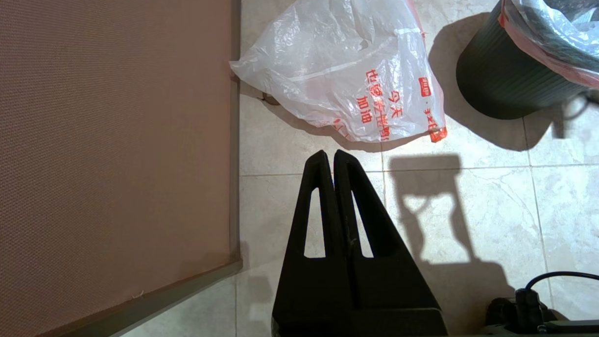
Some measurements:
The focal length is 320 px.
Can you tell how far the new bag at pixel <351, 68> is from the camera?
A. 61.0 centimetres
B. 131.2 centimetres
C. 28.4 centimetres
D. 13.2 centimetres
A
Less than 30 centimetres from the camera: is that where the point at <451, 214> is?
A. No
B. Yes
A
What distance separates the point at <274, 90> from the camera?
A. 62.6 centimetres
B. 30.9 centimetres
A
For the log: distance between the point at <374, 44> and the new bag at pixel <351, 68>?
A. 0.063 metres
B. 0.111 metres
A
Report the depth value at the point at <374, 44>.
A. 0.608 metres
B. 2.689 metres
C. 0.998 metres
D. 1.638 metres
A
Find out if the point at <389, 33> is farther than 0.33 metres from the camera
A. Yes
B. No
A
